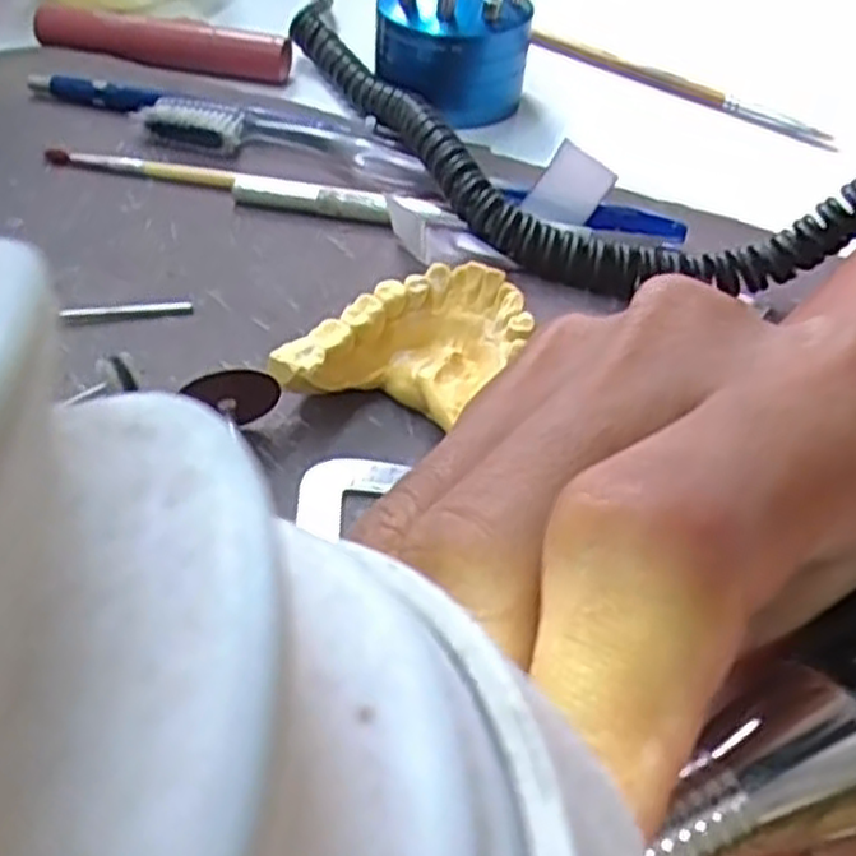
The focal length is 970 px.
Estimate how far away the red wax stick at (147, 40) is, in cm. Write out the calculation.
Edges: (34, 19), (290, 65)
Real size ≈ 10.5 cm
Size in pixels = √((290 − 34)² + (65 − 19)²) = 260 px
Distance from the camera = focal length × real size / size in pixels = 970 × 10.5 / 260 = 39.2 cm
